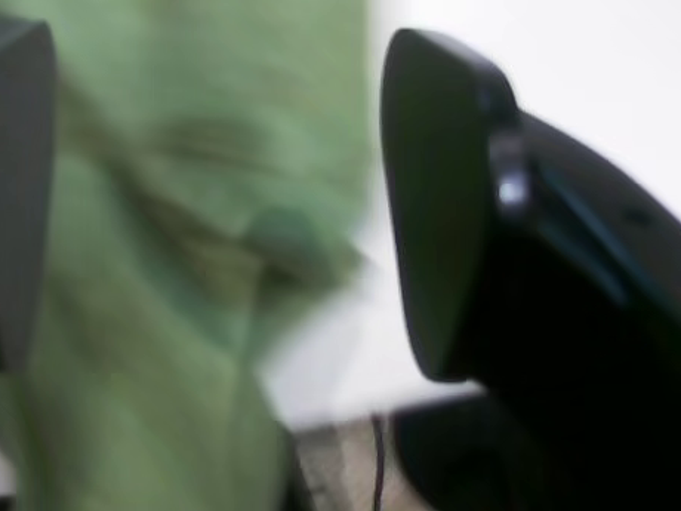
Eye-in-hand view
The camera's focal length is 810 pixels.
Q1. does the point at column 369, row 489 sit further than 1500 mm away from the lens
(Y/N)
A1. N

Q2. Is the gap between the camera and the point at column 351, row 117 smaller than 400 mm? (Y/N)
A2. Y

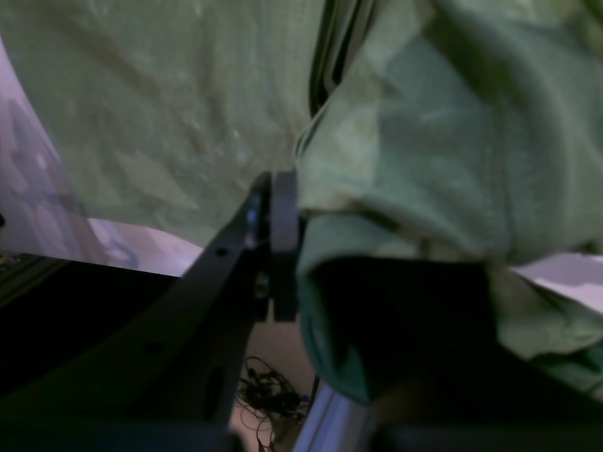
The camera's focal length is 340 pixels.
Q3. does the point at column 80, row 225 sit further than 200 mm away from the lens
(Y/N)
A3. Y

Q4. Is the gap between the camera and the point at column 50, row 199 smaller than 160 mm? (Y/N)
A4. N

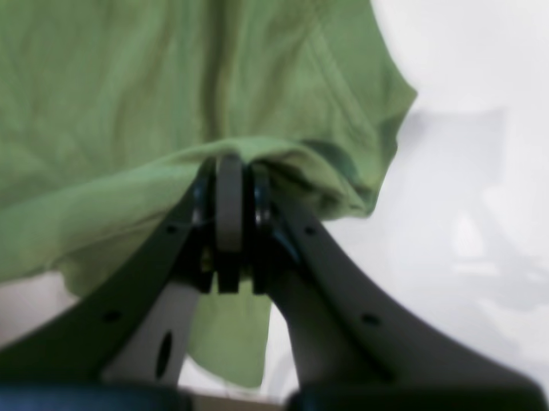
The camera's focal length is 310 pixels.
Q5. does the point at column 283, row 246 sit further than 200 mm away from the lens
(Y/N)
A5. N

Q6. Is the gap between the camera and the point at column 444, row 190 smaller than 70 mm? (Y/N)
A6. N

